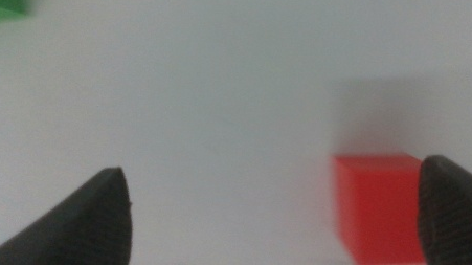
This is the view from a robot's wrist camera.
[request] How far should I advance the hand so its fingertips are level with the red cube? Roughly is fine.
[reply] 10 centimeters.
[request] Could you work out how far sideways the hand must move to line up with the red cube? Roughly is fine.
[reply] 5 centimeters right.
